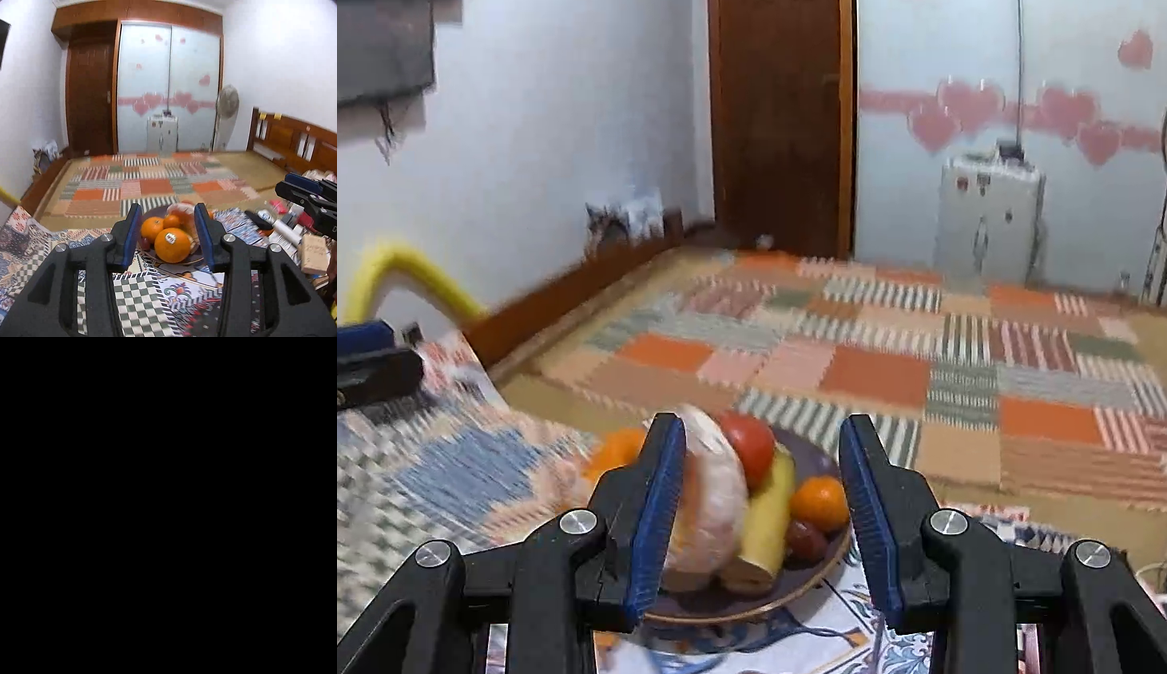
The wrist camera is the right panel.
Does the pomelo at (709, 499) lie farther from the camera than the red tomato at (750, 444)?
Nope.
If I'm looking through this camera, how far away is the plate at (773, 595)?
25 cm.
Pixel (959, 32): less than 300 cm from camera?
Yep.
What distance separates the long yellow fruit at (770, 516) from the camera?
28 cm.
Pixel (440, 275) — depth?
131 cm.
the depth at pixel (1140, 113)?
141 cm.
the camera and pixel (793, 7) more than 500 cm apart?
Nope.
